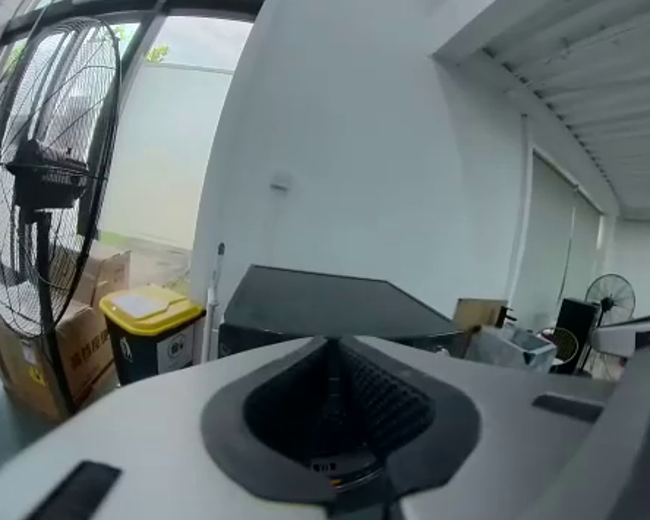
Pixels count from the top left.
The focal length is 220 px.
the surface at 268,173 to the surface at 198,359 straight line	105 centimetres
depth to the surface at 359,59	97 centimetres
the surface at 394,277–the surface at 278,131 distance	104 centimetres
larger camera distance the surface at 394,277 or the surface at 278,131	the surface at 394,277
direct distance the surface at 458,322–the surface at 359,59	190 centimetres
